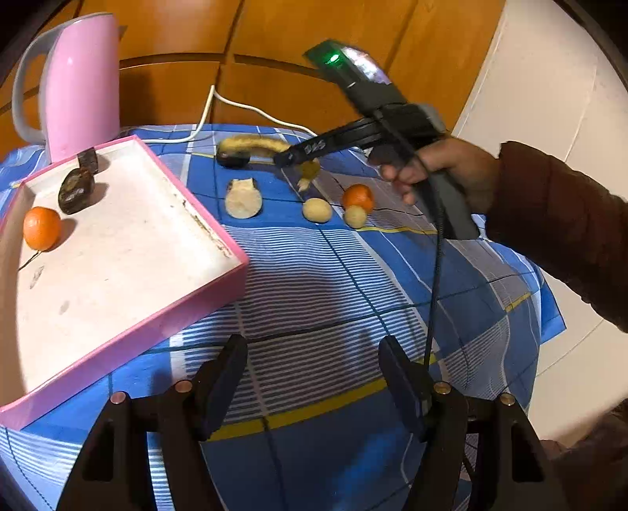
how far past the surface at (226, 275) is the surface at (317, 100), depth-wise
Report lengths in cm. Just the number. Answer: 35
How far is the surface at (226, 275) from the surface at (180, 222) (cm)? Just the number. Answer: 9
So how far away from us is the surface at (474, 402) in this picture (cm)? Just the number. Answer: 6
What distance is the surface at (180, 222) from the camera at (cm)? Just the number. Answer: 17
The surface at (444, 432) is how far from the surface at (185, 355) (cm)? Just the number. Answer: 12
